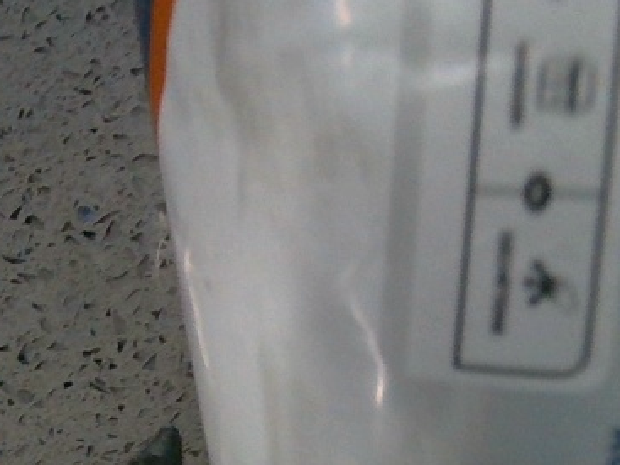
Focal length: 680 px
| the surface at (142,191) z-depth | 12.2 centimeters |
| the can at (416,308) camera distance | 5.6 centimeters |
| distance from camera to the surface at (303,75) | 5.7 centimeters |
